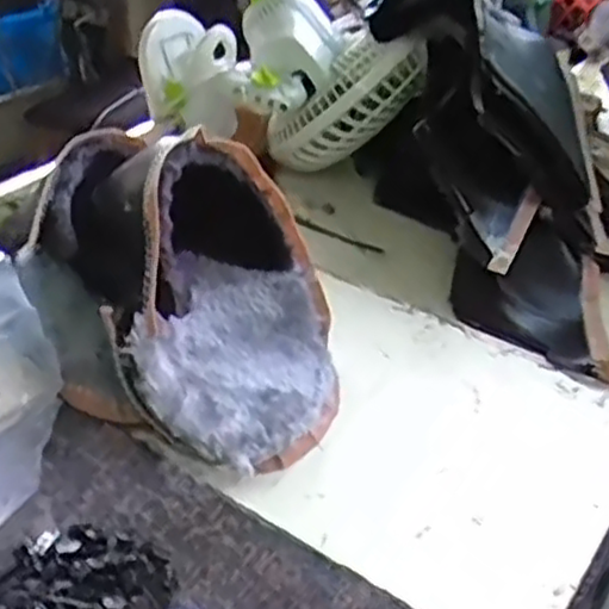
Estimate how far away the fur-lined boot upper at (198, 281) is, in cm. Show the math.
Edge pixels: (198, 128), (198, 458)
Physical span ≈ 24.0 cm
Apparent span = 458 − 128 = 330 px
Focal length ≈ 810 px
Distance = focal length × physical span ÷ apparent span = 810 × 24.0 ÷ 330 = 58.9 cm
